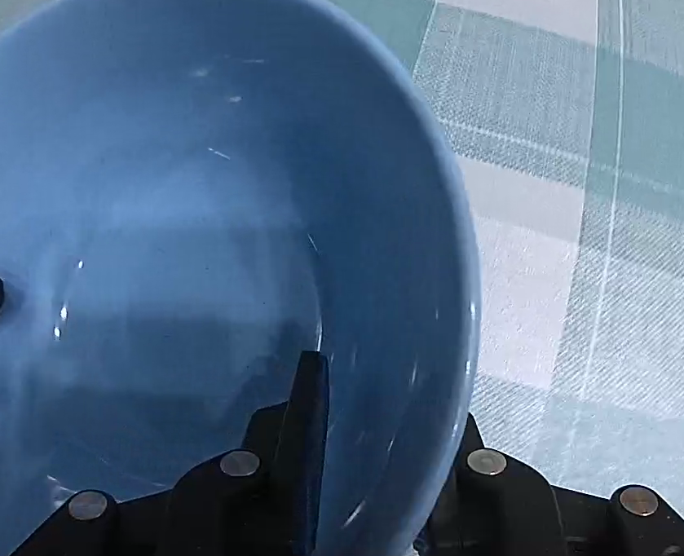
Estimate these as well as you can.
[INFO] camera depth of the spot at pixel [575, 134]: 0.177 meters
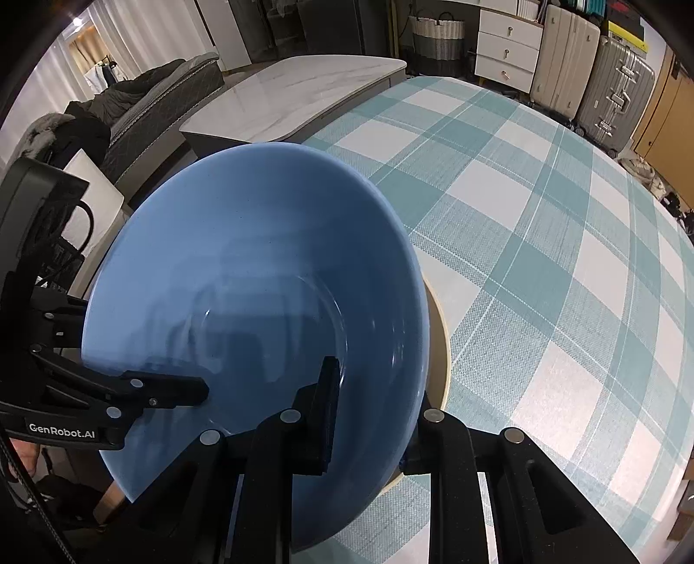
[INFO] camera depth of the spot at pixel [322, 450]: 0.069 meters
